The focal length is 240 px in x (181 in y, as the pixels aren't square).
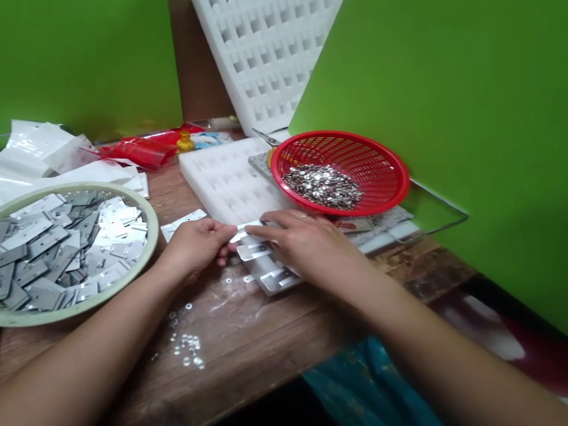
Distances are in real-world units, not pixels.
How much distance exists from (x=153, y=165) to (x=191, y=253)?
11.35 inches

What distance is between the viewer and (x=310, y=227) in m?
0.277

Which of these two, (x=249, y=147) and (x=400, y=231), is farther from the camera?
(x=249, y=147)

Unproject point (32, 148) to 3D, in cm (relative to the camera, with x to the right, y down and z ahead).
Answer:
(-43.3, -14.5, 30.9)

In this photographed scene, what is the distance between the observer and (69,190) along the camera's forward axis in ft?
0.948

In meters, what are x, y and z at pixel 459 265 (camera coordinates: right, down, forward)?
(0.257, 0.103, 0.481)

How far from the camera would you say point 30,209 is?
257 millimetres

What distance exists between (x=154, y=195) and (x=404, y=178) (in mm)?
389

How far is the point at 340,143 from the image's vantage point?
381 millimetres

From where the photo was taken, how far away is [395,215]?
401 mm

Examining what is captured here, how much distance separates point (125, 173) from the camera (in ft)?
1.222

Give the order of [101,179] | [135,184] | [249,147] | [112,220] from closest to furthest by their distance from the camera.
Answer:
[112,220], [101,179], [135,184], [249,147]

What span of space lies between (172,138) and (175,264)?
17.92 inches

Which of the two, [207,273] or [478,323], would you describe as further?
[478,323]

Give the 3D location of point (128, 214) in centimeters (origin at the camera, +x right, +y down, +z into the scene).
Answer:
(-21.6, 0.7, 30.1)

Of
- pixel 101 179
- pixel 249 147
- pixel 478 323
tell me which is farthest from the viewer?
pixel 478 323

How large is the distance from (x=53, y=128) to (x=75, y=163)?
9.8 centimetres

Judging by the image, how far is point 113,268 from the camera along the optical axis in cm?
25.6

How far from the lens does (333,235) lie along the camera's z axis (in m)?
0.284

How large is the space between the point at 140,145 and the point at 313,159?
1.072 ft

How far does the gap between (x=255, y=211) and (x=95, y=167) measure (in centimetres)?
31.1

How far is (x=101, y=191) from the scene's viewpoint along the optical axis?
1.008 ft
